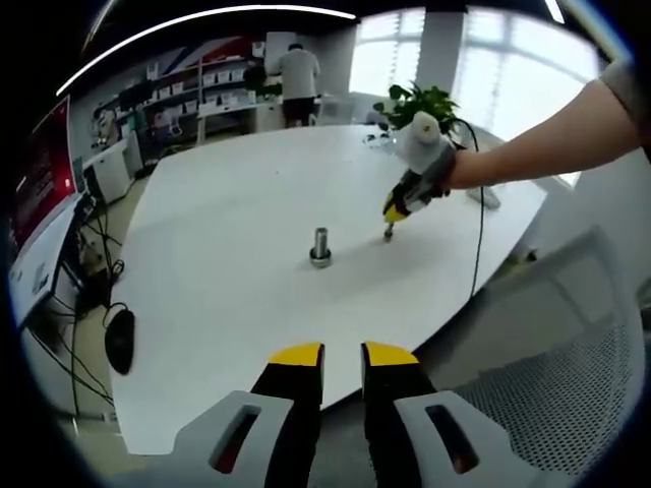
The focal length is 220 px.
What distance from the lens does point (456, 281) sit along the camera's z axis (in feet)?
1.164

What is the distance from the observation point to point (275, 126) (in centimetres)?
244.9

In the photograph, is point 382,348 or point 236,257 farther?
point 236,257

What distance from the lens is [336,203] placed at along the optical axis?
498 mm

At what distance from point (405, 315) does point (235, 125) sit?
501.9 centimetres

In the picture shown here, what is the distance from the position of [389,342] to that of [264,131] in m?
2.940

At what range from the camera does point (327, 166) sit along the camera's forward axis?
0.666 meters

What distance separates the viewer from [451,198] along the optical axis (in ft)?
1.976

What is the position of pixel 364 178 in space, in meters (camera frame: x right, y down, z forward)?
(0.074, -0.210, 0.621)

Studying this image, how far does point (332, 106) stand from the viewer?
7.077 ft

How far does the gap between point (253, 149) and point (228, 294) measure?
2.273 ft

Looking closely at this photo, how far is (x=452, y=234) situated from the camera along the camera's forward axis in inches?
18.10

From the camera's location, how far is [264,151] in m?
0.747

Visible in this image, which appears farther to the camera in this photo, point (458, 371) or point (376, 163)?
point (376, 163)

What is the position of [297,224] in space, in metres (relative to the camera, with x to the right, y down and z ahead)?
(-0.086, -0.049, 0.428)

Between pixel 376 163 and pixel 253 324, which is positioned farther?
pixel 376 163

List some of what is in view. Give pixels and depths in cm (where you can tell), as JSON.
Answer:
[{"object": "mesh chair", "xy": [570, 397]}, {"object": "big white table", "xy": [224, 203], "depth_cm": 46.4}, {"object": "stud", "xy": [320, 247], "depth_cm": 33.1}]

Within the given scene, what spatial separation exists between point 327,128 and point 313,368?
50.04 inches
